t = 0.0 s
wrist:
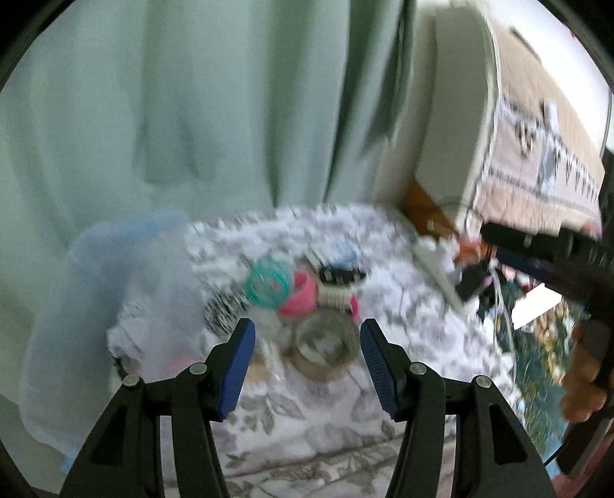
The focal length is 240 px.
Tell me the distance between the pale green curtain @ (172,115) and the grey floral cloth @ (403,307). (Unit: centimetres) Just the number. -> 50.6
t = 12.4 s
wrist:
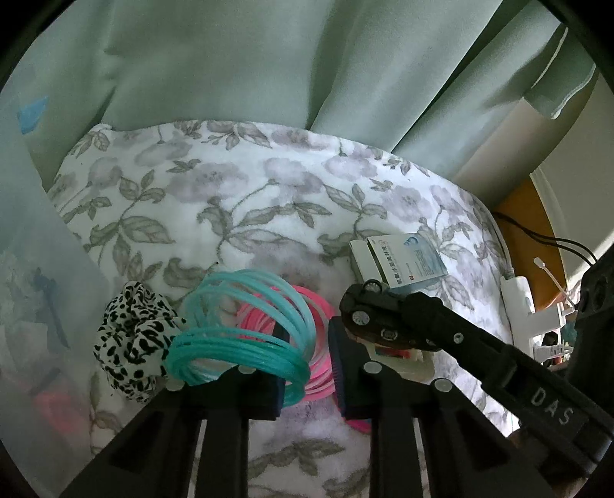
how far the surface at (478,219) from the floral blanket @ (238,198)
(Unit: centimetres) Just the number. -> 33.1
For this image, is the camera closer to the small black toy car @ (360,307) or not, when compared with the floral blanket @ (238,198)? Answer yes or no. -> Yes
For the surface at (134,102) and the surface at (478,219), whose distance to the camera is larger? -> surface at (478,219)
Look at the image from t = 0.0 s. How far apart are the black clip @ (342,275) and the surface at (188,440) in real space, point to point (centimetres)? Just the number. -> 30.9
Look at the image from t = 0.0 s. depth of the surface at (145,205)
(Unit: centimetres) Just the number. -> 43.0
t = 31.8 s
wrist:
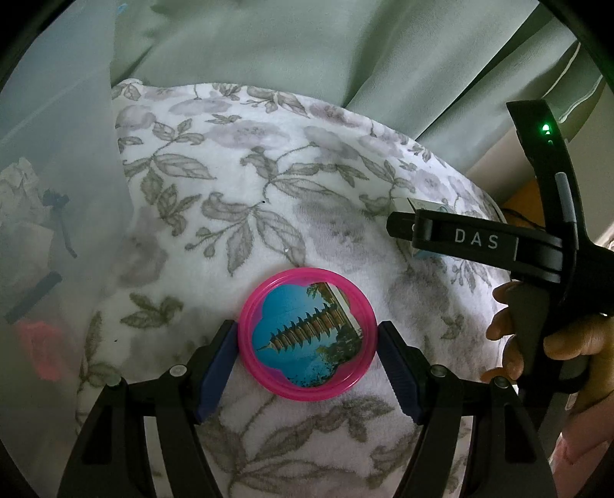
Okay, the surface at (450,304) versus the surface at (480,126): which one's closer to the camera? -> surface at (450,304)
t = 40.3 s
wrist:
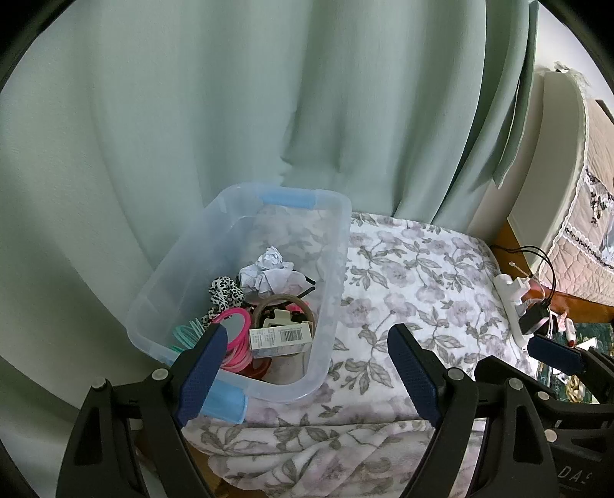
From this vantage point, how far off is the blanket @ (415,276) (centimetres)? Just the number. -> 44.7
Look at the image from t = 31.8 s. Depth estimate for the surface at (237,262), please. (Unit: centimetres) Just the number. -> 13.3
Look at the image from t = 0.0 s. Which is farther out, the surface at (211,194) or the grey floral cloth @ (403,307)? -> surface at (211,194)
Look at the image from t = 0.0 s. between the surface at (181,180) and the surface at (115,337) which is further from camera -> surface at (181,180)
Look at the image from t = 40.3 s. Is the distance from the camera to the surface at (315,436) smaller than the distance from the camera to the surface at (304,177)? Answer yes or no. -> Yes
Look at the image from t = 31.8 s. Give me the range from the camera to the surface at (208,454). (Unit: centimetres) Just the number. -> 8.0
